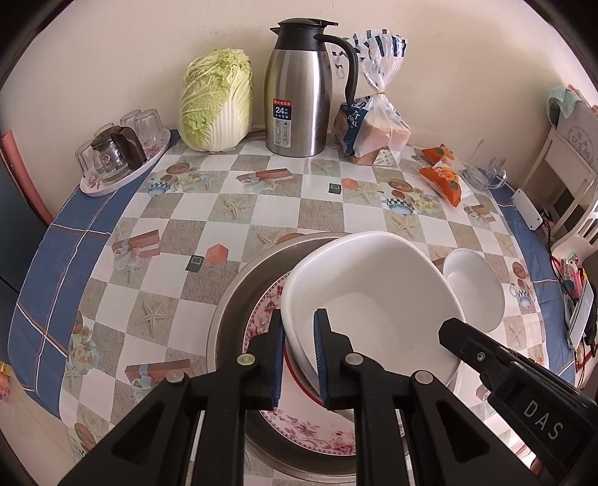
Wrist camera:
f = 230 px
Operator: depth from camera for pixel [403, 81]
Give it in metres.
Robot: 0.361m.
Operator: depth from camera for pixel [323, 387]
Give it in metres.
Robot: 0.072m.
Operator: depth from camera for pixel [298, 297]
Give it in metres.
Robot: 0.125m.
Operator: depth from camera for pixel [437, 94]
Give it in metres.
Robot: 0.363m.
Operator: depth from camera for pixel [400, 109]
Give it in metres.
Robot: 0.422m.
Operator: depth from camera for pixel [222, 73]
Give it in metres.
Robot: 0.264m.
